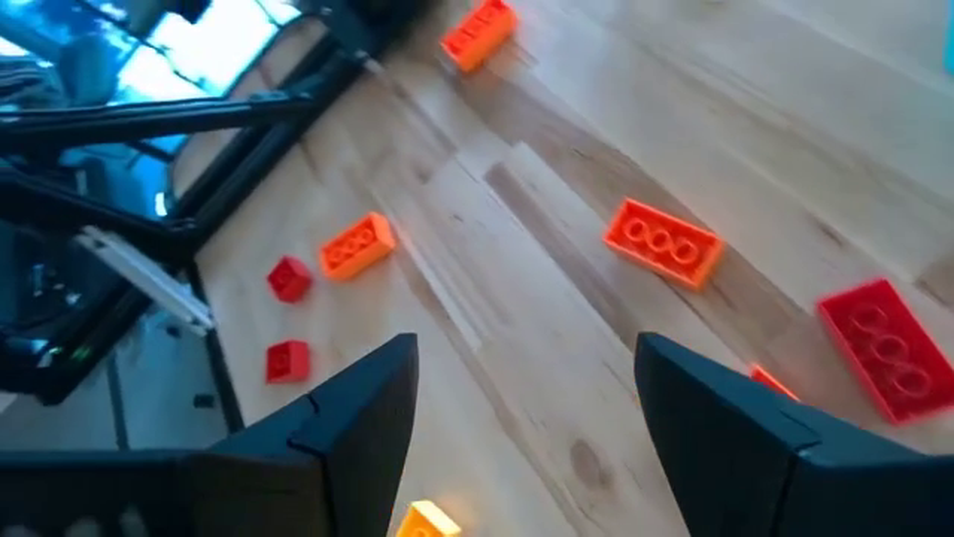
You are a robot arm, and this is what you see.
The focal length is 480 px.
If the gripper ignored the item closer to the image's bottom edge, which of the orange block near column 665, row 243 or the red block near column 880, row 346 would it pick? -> The orange block.
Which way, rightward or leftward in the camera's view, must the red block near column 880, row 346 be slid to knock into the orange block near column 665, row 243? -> Leftward.
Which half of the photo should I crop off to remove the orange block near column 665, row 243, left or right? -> Right.
